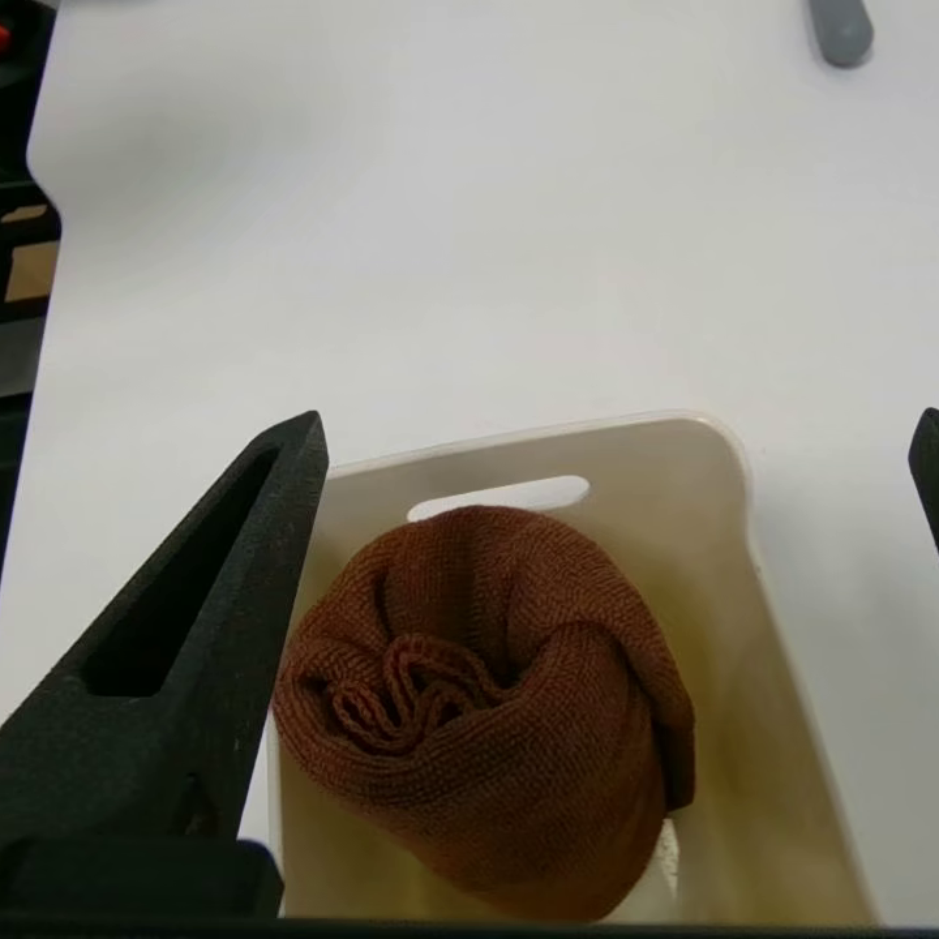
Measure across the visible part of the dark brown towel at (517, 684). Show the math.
Actual size: about 6.4 cm
Edge pixels: (402, 842), (609, 559)
Apparent size = sqrt((609 - 402)^2 + (842 - 559)^2) = 351 px
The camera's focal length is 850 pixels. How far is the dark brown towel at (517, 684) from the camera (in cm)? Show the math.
Distance = focal length * actual size / apparent size = 850 * 6.4 / 351 = 15.5 cm
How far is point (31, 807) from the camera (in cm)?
6.3
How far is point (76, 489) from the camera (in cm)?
31.6
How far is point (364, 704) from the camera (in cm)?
15.2
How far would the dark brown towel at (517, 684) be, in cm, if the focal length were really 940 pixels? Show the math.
Distance = focal length * actual size / apparent size = 940 * 6.4 / 351 = 17.1 cm
